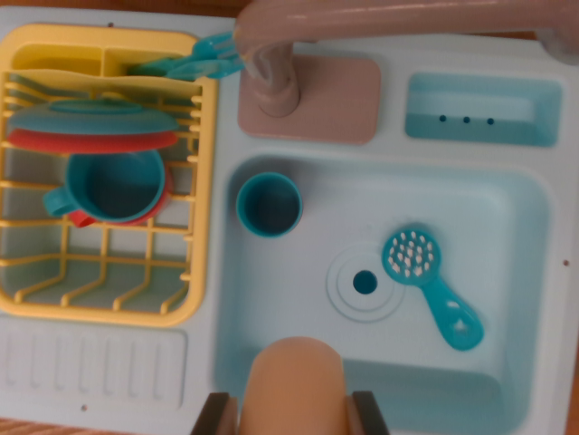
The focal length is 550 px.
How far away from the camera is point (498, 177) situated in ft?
1.187

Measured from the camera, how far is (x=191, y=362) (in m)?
0.356

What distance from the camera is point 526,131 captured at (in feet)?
1.240

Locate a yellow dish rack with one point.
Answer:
(194, 181)

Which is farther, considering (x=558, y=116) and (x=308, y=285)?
(x=308, y=285)

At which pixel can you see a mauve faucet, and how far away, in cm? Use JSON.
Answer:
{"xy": [271, 82], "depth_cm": 26.2}

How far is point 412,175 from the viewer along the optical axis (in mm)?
388

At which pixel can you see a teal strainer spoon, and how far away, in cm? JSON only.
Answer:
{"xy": [430, 281], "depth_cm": 38.5}

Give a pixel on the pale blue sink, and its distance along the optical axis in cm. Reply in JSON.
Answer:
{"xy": [507, 208], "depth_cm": 39.8}

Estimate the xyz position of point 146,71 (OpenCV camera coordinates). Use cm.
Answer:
(-9.8, -10.1, 36.9)

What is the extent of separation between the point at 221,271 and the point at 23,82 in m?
0.177

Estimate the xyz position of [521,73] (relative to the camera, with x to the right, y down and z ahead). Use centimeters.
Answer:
(13.9, -9.1, 33.8)

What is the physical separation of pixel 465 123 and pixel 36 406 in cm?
34.4

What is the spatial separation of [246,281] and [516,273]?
19.1 cm

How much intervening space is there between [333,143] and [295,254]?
0.102 meters

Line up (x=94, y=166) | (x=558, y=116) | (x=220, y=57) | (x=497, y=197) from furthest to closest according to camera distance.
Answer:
1. (x=497, y=197)
2. (x=94, y=166)
3. (x=558, y=116)
4. (x=220, y=57)

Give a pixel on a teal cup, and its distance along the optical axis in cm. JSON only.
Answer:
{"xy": [269, 206], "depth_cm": 39.9}

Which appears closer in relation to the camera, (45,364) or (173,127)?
(173,127)

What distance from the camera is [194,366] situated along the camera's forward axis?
0.356 metres

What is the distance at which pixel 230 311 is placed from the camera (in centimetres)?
38.9

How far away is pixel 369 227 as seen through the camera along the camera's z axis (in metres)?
0.409

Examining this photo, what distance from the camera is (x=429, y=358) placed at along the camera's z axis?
0.409 meters

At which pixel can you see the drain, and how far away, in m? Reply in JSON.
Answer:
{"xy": [365, 282], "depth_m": 0.412}
